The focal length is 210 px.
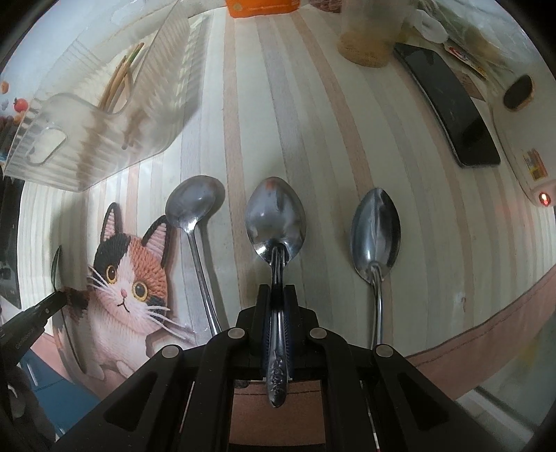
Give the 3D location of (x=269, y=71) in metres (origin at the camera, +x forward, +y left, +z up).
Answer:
(0.150, 0.006, 0.147)

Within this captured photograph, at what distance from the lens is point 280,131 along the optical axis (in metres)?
0.141

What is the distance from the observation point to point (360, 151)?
0.133 metres

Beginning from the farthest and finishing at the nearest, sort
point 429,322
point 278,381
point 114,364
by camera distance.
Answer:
point 114,364 > point 429,322 > point 278,381

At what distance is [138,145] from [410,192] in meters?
0.202

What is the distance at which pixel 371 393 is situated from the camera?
58 mm

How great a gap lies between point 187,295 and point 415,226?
6.34 inches

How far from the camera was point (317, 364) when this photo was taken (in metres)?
0.068

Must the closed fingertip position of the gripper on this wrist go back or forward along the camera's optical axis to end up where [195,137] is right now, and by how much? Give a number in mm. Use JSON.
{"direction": "forward", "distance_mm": 20}

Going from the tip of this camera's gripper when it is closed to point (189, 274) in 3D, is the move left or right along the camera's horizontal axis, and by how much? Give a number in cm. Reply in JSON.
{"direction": "left", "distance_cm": 6.0}

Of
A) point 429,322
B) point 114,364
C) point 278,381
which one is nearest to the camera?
point 278,381

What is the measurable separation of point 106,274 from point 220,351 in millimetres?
153

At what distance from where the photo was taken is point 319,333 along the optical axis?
0.079 meters

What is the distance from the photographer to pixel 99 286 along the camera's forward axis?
147 millimetres

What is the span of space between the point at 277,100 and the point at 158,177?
0.365 feet

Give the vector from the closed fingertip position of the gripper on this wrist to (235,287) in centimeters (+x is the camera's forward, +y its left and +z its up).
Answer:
(0.3, 2.7, 0.5)

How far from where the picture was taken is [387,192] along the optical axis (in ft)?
0.420

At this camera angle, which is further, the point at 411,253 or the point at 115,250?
the point at 115,250

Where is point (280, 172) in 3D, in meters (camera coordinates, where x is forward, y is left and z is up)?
(0.137, -0.003, 0.042)

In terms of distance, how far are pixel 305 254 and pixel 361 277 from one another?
3.8cm

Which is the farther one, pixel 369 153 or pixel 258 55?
pixel 258 55

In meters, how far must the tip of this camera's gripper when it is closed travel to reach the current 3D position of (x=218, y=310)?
0.040

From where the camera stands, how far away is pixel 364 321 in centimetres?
12.1

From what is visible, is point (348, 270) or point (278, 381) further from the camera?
point (348, 270)

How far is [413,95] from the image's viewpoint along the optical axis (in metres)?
0.133

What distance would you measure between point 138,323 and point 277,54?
26.9 centimetres

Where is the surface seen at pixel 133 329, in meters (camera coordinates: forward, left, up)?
(0.139, 0.117, -0.075)
